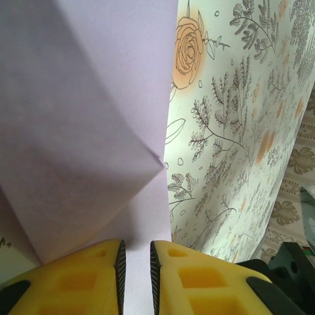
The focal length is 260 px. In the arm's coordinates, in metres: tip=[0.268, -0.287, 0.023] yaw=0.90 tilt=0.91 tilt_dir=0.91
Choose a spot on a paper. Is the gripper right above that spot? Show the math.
Paper: pixel (51, 117)
Where the gripper would land: (120, 241)
Gap right in the image ~ -0.021 m
Gap up in the image ~ 0.054 m
Image right, in the arm's axes = (cos(yaw), sin(yaw)) = (cos(0.90), sin(0.90)) = (0.622, 0.783)
Image up, in the arm's axes = (-sin(yaw), cos(yaw)) = (-0.783, 0.622)
Move = gap right * image right + gap up * image up = -0.021 * (0.622, 0.783) + 0.054 * (-0.783, 0.622) = (-0.055, 0.017) m
New position = tip + move = (0.268, -0.287) + (-0.055, 0.017) = (0.213, -0.270) m
Distance to move = sqrt((-0.055)**2 + 0.017**2) = 0.058 m
Lined up (within 0.02 m)? 0.058 >= 0.02, so no
